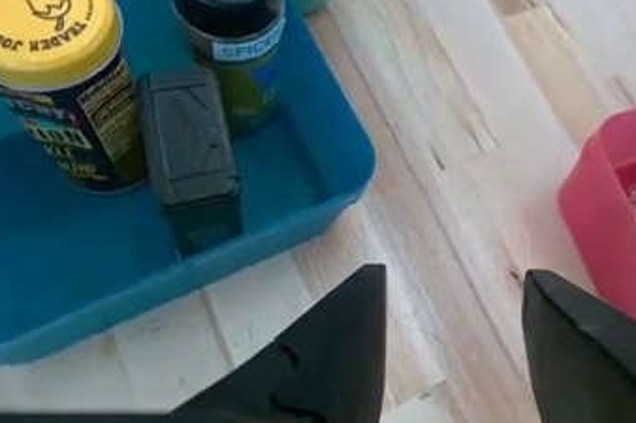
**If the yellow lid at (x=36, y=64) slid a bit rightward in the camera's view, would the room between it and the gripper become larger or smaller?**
smaller

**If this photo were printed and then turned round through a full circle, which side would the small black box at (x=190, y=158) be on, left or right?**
left

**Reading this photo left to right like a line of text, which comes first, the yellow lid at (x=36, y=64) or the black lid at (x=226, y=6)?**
the yellow lid

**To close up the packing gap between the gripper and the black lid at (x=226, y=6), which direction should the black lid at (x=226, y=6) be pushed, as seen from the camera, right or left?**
right

